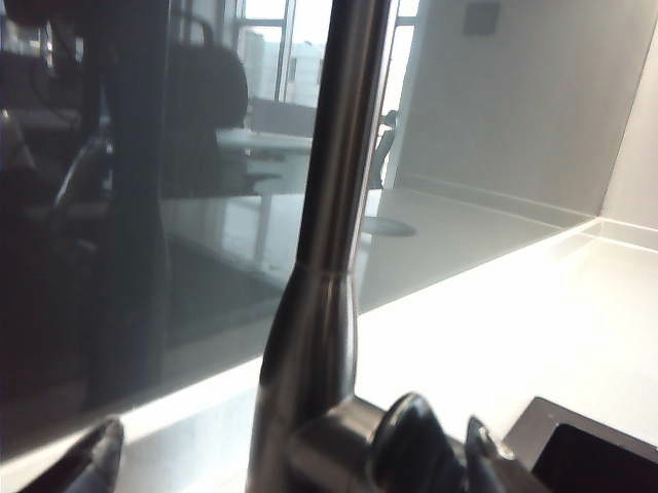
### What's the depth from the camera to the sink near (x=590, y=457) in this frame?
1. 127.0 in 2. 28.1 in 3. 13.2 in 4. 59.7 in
3

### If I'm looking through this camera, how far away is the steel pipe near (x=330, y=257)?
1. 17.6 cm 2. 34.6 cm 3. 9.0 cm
1

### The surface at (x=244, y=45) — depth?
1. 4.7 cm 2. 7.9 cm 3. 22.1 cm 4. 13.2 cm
3

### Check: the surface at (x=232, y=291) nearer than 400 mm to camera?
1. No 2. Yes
2

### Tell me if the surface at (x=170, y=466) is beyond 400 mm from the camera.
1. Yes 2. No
2

